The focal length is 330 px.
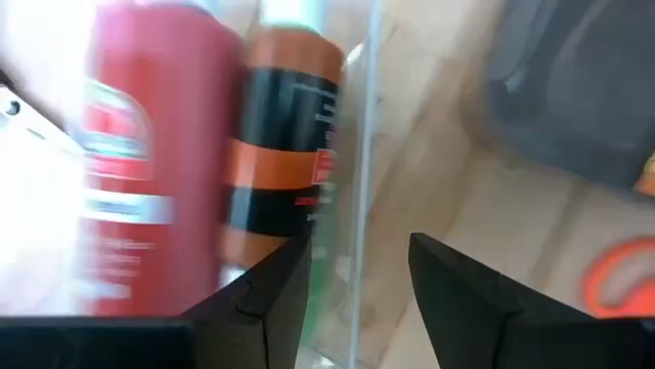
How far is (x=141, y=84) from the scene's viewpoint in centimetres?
10.2

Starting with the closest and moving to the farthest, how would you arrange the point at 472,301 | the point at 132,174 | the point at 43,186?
the point at 472,301 < the point at 132,174 < the point at 43,186

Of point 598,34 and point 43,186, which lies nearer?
point 598,34

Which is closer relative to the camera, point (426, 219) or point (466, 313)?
point (466, 313)

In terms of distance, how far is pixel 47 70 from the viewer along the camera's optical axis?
204 millimetres

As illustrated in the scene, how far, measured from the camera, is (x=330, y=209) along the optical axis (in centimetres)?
18.5

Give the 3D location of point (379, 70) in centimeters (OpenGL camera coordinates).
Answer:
(2.6, 6.2, -17.4)

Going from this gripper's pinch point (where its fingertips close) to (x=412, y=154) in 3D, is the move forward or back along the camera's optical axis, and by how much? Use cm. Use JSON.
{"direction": "forward", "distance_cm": 6.5}

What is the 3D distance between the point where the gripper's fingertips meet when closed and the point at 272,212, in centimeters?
3.1

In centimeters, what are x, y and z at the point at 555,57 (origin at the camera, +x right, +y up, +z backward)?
(10.8, 6.2, -15.8)

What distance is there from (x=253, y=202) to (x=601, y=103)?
0.548 ft

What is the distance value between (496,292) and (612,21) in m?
0.163

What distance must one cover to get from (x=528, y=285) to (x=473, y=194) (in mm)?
55

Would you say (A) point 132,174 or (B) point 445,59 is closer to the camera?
(A) point 132,174

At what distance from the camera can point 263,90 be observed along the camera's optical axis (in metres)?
0.108

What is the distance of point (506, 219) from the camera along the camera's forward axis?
0.169 metres

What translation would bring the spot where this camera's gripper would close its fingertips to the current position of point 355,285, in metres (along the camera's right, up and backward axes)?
(0.004, -0.036, -0.077)

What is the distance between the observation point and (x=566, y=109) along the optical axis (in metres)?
0.159

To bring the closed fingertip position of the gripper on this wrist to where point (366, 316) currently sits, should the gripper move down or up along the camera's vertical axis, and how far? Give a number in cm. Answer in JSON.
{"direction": "down", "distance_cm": 5.3}

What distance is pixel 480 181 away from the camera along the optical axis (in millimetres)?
170

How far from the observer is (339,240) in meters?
0.186

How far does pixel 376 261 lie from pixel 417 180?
0.050 m

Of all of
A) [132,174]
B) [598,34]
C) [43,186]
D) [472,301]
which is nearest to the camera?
[472,301]

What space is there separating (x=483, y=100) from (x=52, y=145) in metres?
0.264

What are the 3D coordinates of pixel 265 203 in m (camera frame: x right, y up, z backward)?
(-0.021, -0.005, -0.110)

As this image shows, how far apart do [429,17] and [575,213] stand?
0.122 meters

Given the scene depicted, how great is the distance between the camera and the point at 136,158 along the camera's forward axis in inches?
4.10
